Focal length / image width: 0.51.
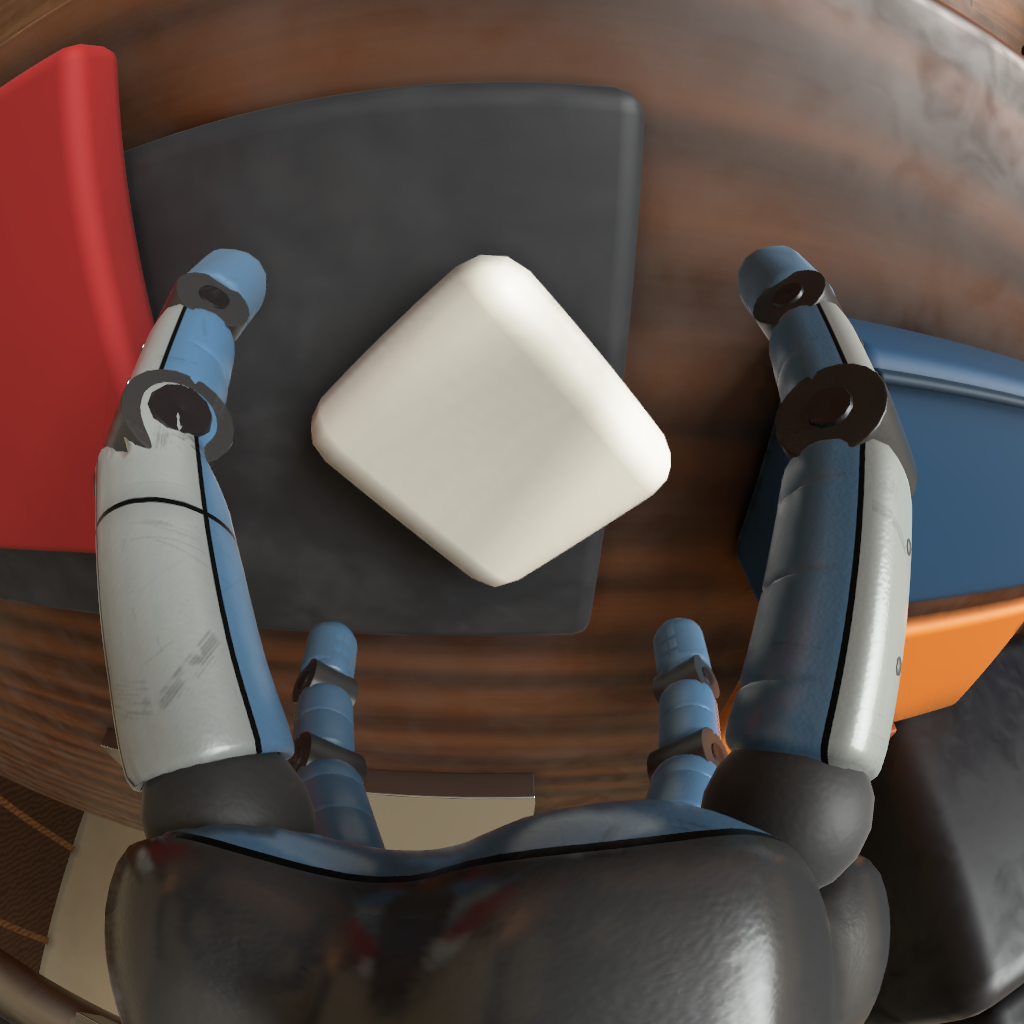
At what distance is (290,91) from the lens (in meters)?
0.125

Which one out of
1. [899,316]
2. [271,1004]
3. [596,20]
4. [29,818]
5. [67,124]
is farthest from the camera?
[29,818]

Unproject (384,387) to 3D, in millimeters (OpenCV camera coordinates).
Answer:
(-36, -35, 143)

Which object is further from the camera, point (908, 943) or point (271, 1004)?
point (908, 943)

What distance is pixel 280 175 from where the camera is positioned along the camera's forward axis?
12.6 cm

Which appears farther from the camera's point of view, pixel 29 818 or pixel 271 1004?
pixel 29 818

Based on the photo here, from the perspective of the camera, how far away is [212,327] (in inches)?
2.90

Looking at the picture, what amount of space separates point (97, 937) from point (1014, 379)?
3.153m

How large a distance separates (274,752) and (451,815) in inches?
17.32

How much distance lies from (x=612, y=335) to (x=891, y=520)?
0.429 feet

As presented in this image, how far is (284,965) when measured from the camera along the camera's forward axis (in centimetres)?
2.5

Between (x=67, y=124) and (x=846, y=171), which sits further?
(x=846, y=171)

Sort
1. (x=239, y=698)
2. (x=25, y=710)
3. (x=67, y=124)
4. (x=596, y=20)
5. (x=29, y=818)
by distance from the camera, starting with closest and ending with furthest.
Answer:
(x=239, y=698)
(x=67, y=124)
(x=596, y=20)
(x=25, y=710)
(x=29, y=818)

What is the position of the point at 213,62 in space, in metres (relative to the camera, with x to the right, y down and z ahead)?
(-0.104, -0.156, 0.113)

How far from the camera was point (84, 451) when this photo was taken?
0.151 m

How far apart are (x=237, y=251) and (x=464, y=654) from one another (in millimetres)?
251

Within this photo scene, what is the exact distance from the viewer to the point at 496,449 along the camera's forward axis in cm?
15.5

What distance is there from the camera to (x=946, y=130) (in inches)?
4.68

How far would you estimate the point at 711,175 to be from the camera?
0.147 m

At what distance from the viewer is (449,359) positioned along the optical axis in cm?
13.7

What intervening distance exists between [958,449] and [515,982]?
228 millimetres

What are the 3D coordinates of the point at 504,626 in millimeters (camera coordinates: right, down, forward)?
(-4, 56, 251)

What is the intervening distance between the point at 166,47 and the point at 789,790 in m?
0.252
